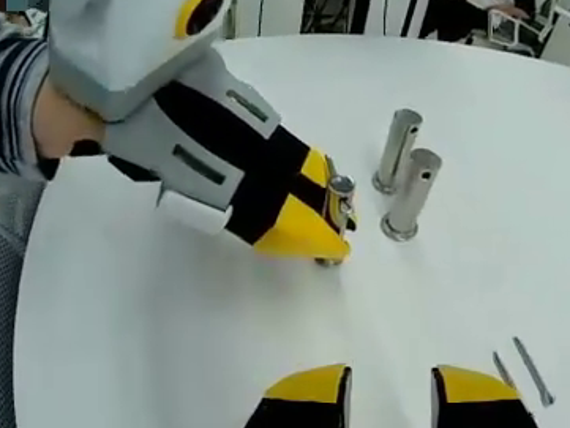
What is the true 3D distance from the spot at (x=168, y=62) to the spot at (x=517, y=24)?
Answer: About 2.650m.
Quick one: the spot at (x=517, y=24) nearer the lens than the spot at (x=540, y=52)?
Answer: Yes.
What's the camera depth reading for the spot at (x=286, y=221)?
Answer: About 0.149m.
Need the closer of the spot at (x=231, y=267) and the spot at (x=168, y=62) to the camera.
Answer: The spot at (x=168, y=62).
What's the 3D distance the spot at (x=310, y=357) to the spot at (x=231, y=267)?
Answer: About 0.074m.
Quick one: depth of the spot at (x=329, y=338)?
Answer: About 0.175m.
Distance of the spot at (x=310, y=357) from the lens?
Answer: About 0.169m.
